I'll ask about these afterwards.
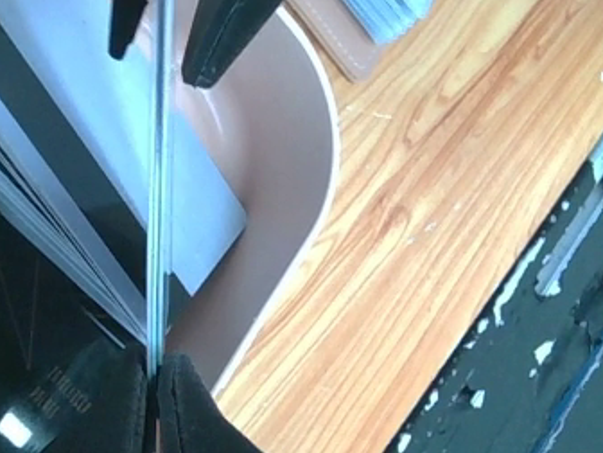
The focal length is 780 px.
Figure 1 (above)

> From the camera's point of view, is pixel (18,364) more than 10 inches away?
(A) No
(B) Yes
A
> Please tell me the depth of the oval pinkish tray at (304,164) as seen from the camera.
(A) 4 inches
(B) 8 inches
B
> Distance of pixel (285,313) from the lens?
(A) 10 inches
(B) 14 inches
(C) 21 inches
A
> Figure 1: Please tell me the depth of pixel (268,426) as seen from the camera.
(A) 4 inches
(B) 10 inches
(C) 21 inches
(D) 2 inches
B
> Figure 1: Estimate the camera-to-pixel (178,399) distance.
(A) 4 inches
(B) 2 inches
A
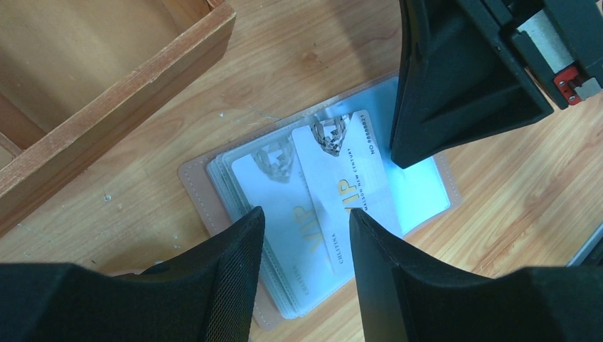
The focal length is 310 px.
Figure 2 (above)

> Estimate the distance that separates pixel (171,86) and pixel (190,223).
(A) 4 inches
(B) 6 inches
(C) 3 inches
C
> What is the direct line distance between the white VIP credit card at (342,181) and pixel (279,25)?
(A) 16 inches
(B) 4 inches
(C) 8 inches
B
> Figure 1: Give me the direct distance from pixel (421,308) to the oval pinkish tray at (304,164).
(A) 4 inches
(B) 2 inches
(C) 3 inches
A
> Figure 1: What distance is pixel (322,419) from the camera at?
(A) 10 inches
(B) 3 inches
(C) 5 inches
A
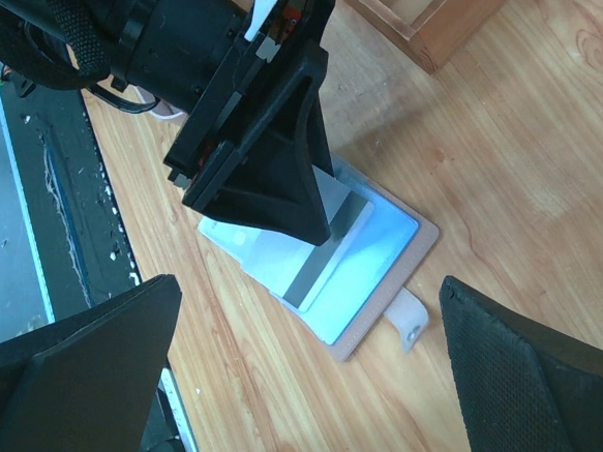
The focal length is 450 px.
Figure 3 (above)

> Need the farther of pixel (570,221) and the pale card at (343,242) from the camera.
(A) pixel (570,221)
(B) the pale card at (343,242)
B
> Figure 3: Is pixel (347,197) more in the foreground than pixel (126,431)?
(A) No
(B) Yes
A
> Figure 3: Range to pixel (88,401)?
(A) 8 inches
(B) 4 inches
B
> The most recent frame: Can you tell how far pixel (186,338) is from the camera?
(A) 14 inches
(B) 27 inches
A
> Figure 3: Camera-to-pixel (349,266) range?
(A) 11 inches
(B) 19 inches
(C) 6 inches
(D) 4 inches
A
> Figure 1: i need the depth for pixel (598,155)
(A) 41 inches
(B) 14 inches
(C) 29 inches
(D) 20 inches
B
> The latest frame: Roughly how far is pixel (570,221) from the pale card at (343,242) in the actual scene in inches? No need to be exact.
5 inches.
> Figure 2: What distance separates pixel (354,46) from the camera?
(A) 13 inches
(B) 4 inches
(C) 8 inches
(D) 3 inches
C
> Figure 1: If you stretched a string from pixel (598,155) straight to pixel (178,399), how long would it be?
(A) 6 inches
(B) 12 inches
B
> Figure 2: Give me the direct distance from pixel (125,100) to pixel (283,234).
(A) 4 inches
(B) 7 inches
A
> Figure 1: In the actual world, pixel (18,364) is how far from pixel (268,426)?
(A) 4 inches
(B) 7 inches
A
